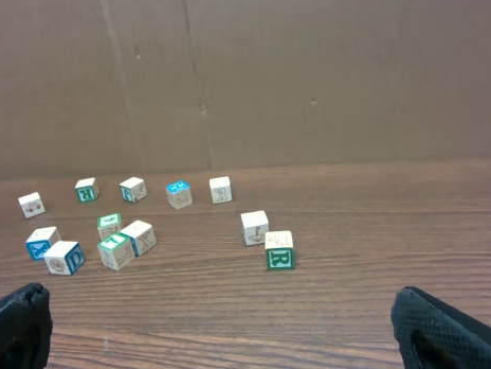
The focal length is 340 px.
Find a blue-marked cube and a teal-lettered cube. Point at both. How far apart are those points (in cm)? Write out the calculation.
Blue-marked cube: at (46, 236), depth ≈ 45.6 cm
Teal-lettered cube: at (278, 238), depth ≈ 38.6 cm
Gap in the image plane ≈ 30.1 cm
Depth gap = 45.6 - 38.6 = 7.0 cm
Total distance = sqrt(gap in the image plane^2 + depth gap^2) = sqrt(30.1^2 + 7.0^2) = 30.9 cm
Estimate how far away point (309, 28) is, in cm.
53.5
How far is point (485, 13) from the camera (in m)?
0.486
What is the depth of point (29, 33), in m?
0.629
